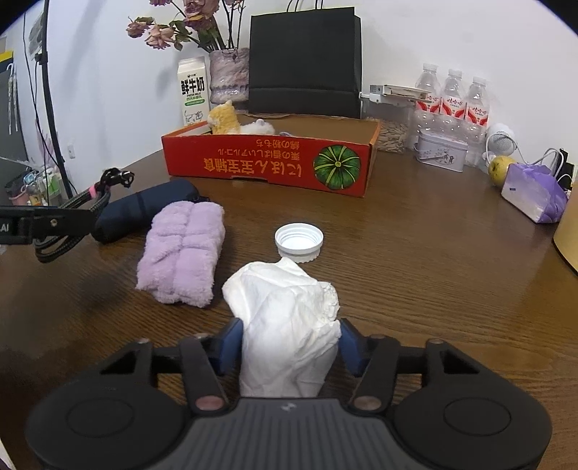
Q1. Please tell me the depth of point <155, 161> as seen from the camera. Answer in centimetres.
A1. approx. 50.6 cm

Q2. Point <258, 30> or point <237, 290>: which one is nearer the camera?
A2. point <237, 290>

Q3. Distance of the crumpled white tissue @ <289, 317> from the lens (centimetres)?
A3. approx. 12.0 cm

